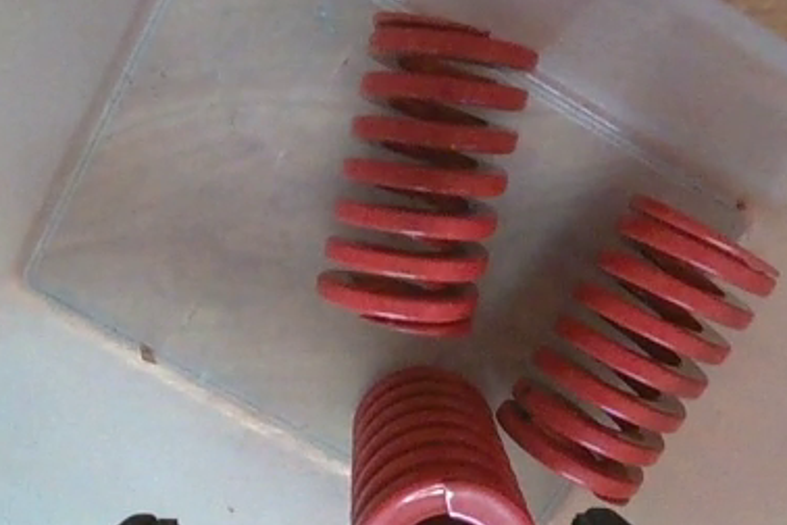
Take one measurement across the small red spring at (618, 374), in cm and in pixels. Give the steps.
Physical span ≈ 5.1 cm
Endpoints: (556, 472), (711, 230)
Apparent span = √((711 − 556)² + (472 − 230)²) = 287 px
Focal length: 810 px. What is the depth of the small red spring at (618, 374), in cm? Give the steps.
Depth = focal length × physical span / apparent span = 810 × 5.1 / 287 = 14.4 cm
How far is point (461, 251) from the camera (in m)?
0.146
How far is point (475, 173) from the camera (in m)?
0.140
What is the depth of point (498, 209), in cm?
16.5
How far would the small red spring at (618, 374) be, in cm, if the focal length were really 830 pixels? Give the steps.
Depth = focal length × physical span / apparent span = 830 × 5.1 / 287 = 14.7 cm
